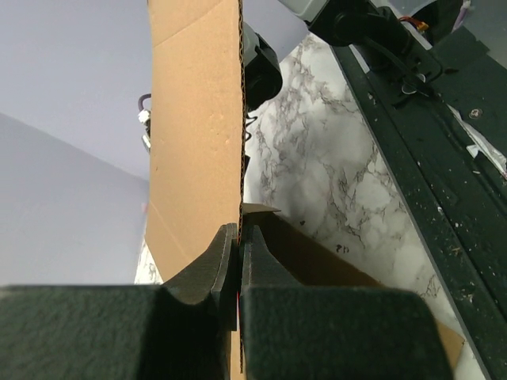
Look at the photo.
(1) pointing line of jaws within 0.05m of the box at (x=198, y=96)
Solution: Yes.
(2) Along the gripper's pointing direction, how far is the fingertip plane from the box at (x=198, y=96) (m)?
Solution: Counting only the direction the gripper points, the box at (x=198, y=96) is ahead of the jaw tips by 0.085m.
